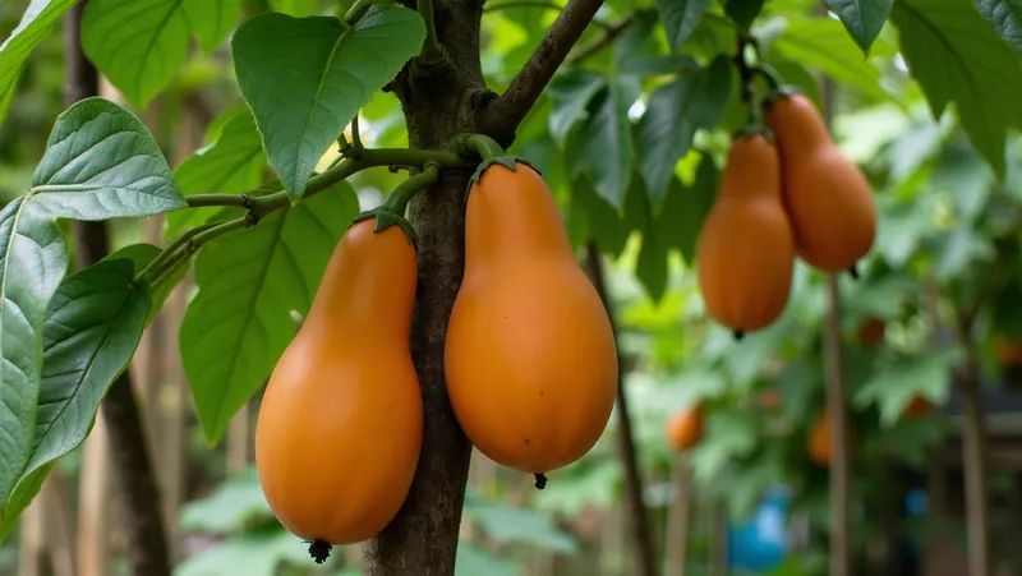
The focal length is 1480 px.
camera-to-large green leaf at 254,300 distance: 96.6 centimetres.
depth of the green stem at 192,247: 82.1 centimetres.
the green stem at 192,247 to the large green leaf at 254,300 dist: 14.8 centimetres.
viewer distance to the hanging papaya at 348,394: 75.8 centimetres.
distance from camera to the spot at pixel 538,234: 81.1 centimetres.
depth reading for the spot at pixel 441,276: 83.4 centimetres.
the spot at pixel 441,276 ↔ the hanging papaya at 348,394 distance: 10.7 centimetres.
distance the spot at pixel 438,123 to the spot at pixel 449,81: 2.5 centimetres.
